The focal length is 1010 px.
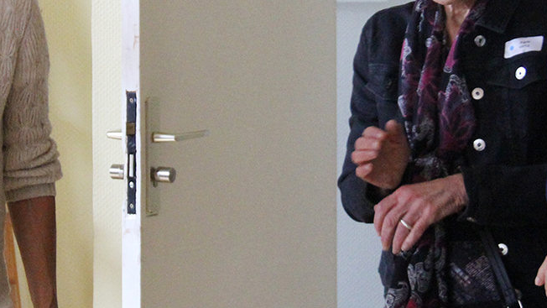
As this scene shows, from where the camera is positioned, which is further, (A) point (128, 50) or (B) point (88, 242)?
(B) point (88, 242)

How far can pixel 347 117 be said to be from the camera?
3409mm

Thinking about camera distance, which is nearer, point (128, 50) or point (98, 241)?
point (128, 50)

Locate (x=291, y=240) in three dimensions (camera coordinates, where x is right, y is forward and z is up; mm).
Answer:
(39, 2246, -188)

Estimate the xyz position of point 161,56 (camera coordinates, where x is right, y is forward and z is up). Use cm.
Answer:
(-21, 184, 18)

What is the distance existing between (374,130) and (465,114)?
6.3 inches

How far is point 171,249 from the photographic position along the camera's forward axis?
190 centimetres

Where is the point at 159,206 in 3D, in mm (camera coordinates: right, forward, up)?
(-207, 1845, -94)

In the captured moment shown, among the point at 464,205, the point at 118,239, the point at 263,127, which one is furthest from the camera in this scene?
the point at 118,239

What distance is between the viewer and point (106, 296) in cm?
278

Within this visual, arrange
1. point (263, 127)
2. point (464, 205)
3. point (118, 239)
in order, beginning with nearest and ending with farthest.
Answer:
point (464, 205)
point (263, 127)
point (118, 239)

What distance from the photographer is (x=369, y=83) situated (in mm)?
1915

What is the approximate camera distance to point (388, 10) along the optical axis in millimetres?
1931

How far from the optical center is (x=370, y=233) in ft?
10.8

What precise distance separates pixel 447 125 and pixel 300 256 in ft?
1.99

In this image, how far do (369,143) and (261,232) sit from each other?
1.53 feet

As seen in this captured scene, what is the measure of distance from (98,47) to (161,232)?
928mm

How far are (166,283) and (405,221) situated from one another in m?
0.46

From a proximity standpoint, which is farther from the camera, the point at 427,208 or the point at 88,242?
the point at 88,242

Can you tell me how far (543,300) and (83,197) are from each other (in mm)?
1633

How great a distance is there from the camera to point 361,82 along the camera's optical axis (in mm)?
1941

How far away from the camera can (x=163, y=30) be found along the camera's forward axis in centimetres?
183

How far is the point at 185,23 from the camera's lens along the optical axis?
1.89 meters
